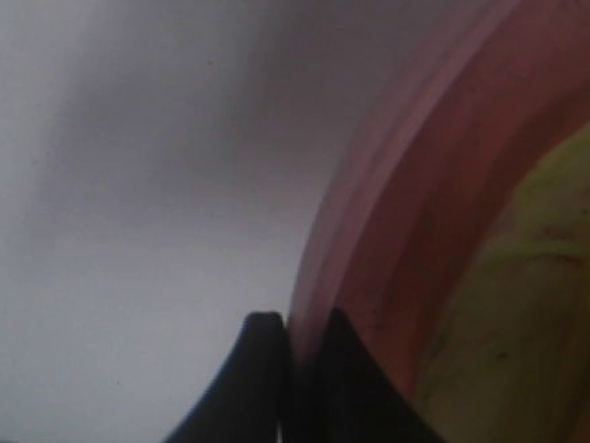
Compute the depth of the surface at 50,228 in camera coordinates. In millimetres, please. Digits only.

194

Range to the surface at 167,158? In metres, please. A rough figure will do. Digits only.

0.19

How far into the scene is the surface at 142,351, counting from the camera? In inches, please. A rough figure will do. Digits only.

9

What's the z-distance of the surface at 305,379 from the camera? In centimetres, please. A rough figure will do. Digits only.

10

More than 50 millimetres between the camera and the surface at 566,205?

Yes

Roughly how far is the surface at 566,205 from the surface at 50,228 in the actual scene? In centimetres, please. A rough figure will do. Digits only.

14

